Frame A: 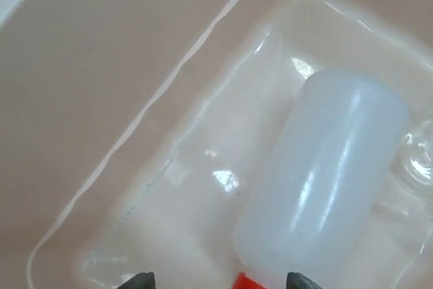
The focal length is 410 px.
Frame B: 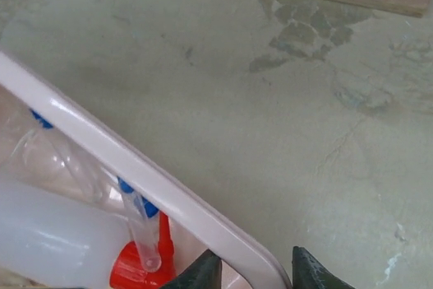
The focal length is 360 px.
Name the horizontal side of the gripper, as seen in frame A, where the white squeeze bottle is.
right
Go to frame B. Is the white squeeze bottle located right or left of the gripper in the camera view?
left
